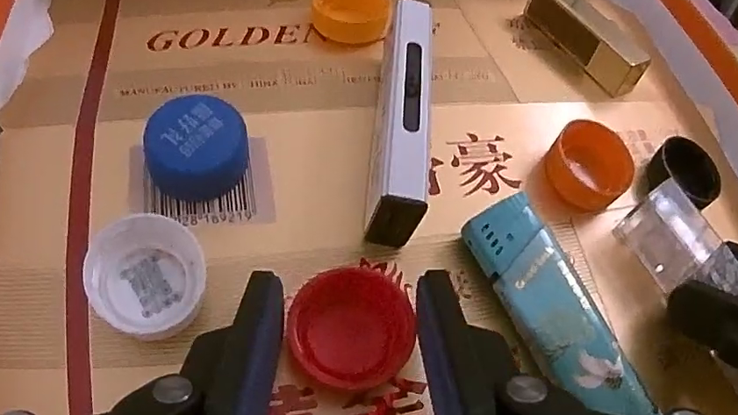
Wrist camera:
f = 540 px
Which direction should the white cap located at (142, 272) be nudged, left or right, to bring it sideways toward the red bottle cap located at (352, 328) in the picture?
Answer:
right
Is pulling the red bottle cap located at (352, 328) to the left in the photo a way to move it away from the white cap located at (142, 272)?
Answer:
no
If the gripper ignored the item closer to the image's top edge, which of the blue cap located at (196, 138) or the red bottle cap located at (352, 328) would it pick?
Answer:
the red bottle cap
